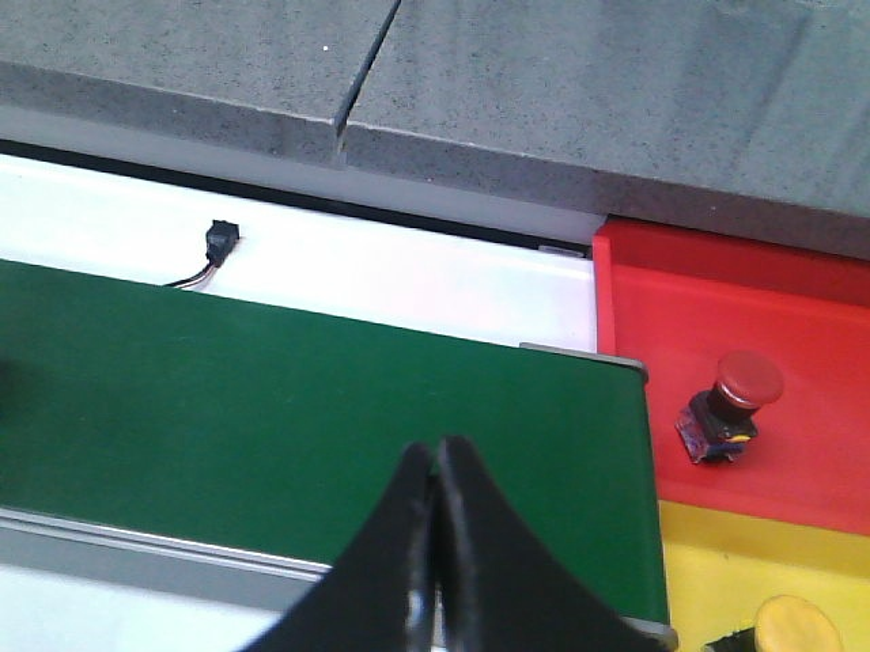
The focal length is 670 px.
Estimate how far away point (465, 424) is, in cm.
36.3
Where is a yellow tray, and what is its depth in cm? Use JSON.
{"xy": [729, 563], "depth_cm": 39.6}
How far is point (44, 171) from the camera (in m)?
0.571
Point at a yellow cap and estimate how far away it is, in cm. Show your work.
Pixel: (790, 624)
Endpoints: (756, 623), (831, 623)
Span in the image = 831 - 756 = 75 px
Physical span ~ 3.3 cm
Depth = focal length * physical span / span in the image = 670 * 3.3 / 75 = 29.5 cm
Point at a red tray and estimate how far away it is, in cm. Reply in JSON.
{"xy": [687, 298], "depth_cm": 54.8}
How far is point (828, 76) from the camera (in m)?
0.649
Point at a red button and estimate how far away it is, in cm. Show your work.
Pixel: (751, 379)
Endpoints: (717, 378), (782, 378)
Span in the image = 782 - 717 = 65 px
Physical span ~ 3.8 cm
Depth = focal length * physical span / span in the image = 670 * 3.8 / 65 = 39.2 cm
